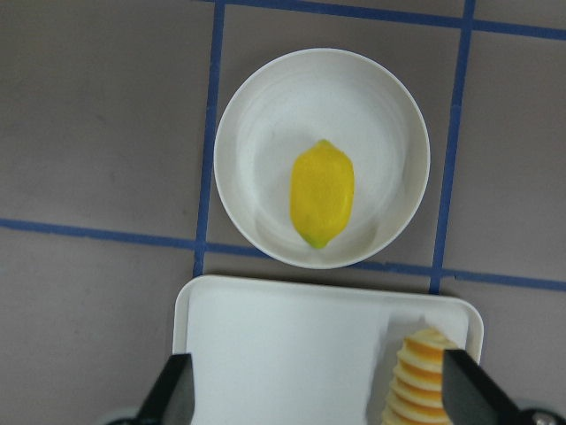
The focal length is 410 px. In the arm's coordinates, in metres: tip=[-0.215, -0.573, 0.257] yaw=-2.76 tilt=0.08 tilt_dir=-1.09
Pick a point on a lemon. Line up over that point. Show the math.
Lemon: pixel (323, 170)
Spot straight below the gripper: (300, 267)
Offset right in the image: about 0.020 m
Offset up in the image: about 0.088 m
Image right, in the arm's axes = (cos(yaw), sin(yaw)) = (cos(-2.76), sin(-2.76)) = (-0.928, -0.372)
Image up, in the arm's axes = (-sin(yaw), cos(yaw)) = (0.372, -0.928)
Move = offset right * image right + offset up * image up = 0.020 * (-0.928, -0.372) + 0.088 * (0.372, -0.928) = (0.014, -0.089) m
Goal = tip + move = (-0.215, -0.573) + (0.014, -0.089) = (-0.201, -0.662) m
Distance to move = sqrt(0.014^2 + (-0.089)^2) = 0.090 m
Lined up before moving (within 0.02 m)? 0.090 >= 0.02, so no
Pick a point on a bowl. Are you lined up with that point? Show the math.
Bowl: pixel (313, 95)
Spot straight below the gripper: (300, 267)
Offset right in the image: about 0.016 m
Offset up in the image: about 0.162 m
Image right, in the arm's axes = (cos(yaw), sin(yaw)) = (cos(-2.76), sin(-2.76)) = (-0.928, -0.372)
Image up, in the arm's axes = (-sin(yaw), cos(yaw)) = (0.372, -0.928)
Move = offset right * image right + offset up * image up = 0.016 * (-0.928, -0.372) + 0.162 * (0.372, -0.928) = (0.045, -0.156) m
Goal = tip + move = (-0.215, -0.573) + (0.045, -0.156) = (-0.170, -0.729) m
Distance to move = sqrt(0.045^2 + (-0.156)^2) = 0.162 m
Lined up (within 0.02 m)? 0.162 >= 0.02, so no
